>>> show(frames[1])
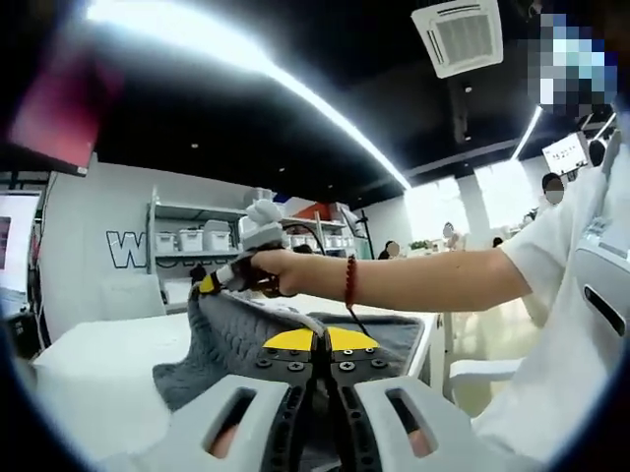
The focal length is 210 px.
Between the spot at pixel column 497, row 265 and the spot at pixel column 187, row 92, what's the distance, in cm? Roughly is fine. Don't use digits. two hundred sixty centimetres
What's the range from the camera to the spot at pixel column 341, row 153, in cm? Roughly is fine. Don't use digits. three hundred fifty-three centimetres
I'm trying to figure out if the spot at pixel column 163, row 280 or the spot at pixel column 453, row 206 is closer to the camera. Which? the spot at pixel column 163, row 280
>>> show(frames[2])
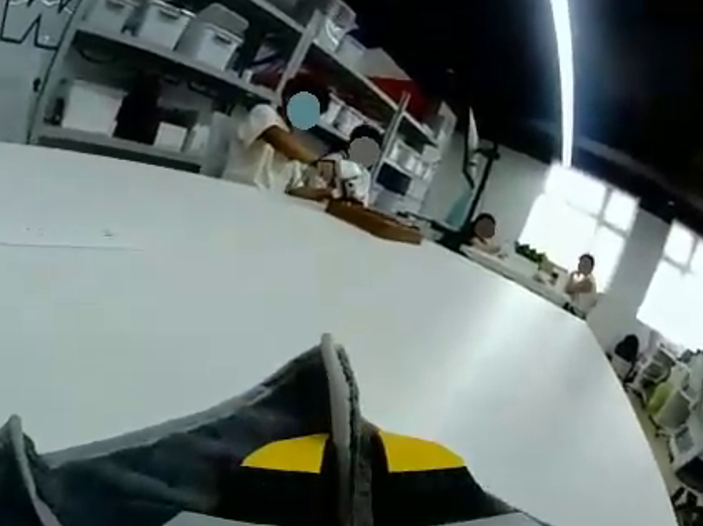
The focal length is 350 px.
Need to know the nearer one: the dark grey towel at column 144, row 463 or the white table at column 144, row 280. the dark grey towel
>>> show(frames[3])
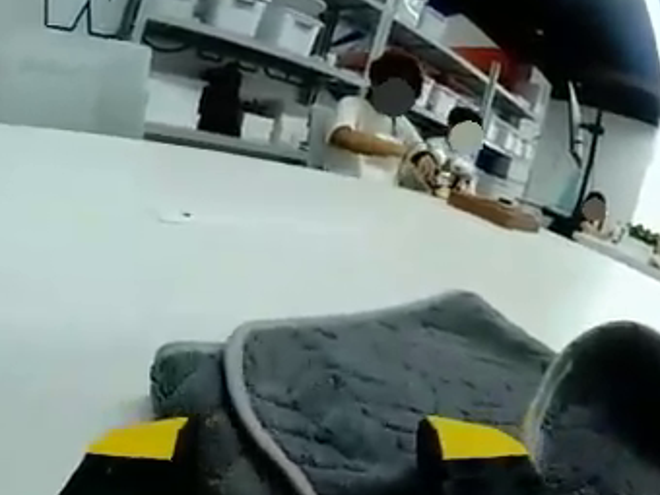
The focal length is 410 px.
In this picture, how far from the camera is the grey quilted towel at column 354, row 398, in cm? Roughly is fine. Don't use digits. seventeen centimetres
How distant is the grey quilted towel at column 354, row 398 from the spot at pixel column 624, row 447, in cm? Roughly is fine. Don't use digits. twelve centimetres
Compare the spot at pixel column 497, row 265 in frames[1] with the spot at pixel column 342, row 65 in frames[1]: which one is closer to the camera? the spot at pixel column 497, row 265 in frames[1]
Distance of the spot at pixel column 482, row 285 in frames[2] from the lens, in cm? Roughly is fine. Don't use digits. ninety-nine centimetres
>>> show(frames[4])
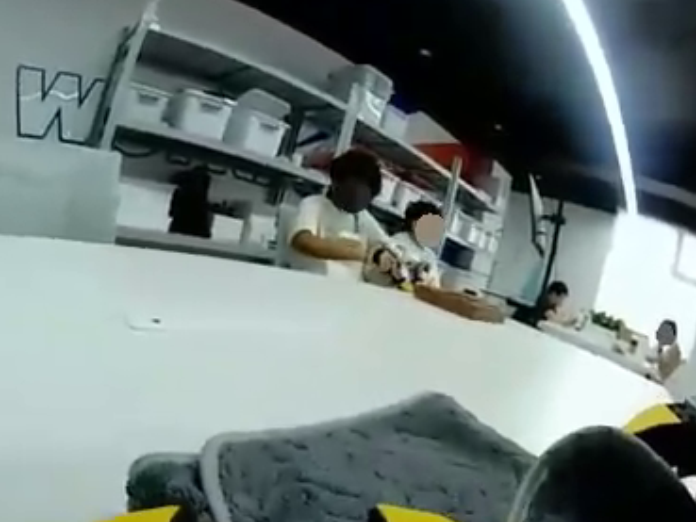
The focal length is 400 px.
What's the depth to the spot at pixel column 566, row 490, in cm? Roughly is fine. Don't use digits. twelve centimetres
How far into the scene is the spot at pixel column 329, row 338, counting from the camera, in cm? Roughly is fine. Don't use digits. fifty-one centimetres
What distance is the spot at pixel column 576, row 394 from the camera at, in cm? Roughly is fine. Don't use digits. sixty-two centimetres
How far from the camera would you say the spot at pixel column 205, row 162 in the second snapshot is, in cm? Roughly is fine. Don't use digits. one hundred fifty-eight centimetres
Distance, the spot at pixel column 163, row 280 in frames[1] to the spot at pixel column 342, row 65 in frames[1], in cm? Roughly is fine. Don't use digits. three hundred ten centimetres
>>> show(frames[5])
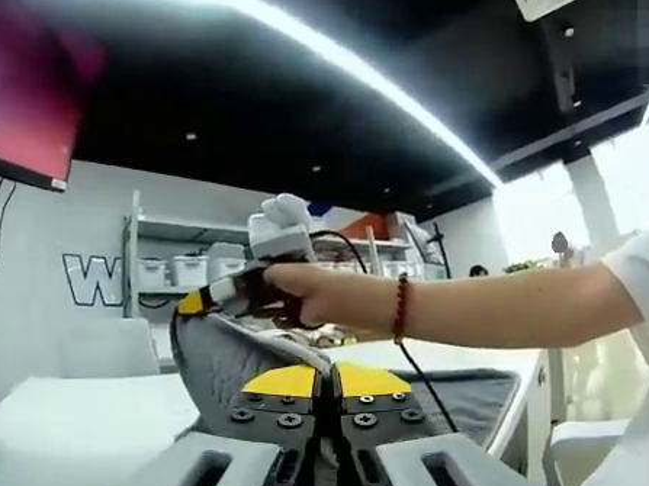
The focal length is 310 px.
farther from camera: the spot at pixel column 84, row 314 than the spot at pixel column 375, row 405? yep
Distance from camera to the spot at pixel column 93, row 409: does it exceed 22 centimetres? yep
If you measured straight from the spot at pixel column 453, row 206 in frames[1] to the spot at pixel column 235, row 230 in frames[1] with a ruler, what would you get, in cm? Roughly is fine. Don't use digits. four hundred ninety-six centimetres
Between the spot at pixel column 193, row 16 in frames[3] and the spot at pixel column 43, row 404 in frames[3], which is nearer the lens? the spot at pixel column 43, row 404 in frames[3]
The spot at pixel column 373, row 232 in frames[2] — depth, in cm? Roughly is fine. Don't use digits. one hundred eight centimetres
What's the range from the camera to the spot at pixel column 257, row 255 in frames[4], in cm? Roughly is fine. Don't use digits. two hundred fifty centimetres
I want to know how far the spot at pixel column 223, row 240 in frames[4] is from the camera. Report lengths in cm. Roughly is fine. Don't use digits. two hundred forty-eight centimetres
